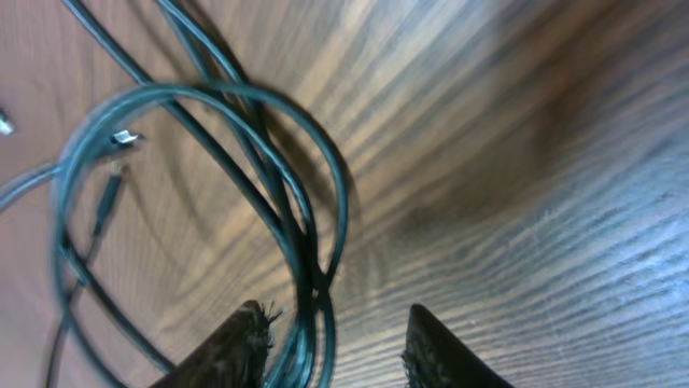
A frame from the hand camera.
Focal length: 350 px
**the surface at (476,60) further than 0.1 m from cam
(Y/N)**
N

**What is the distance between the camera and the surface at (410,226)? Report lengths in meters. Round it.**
around 0.12 m

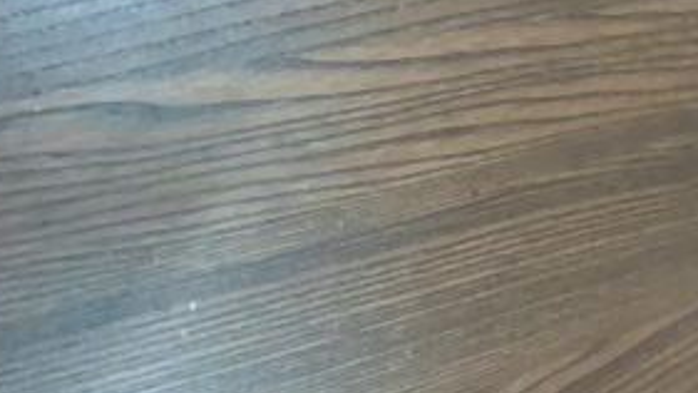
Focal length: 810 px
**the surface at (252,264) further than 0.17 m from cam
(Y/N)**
Y

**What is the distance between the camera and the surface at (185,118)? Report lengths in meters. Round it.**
around 0.29 m

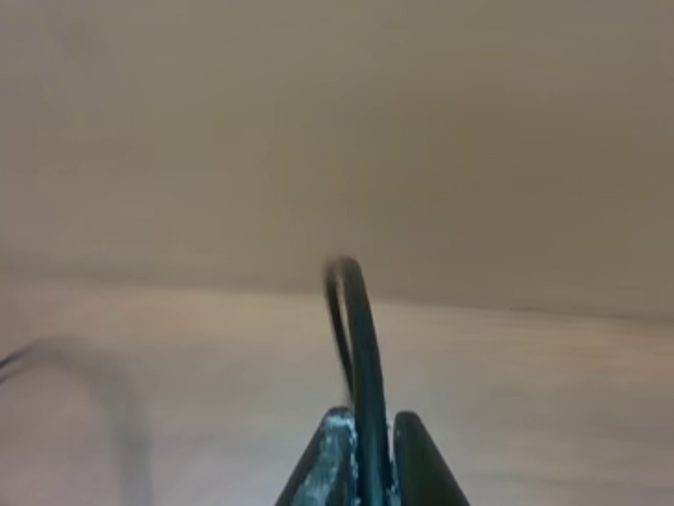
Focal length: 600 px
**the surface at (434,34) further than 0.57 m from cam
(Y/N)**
N

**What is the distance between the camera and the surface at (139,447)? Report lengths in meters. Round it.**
around 0.56 m

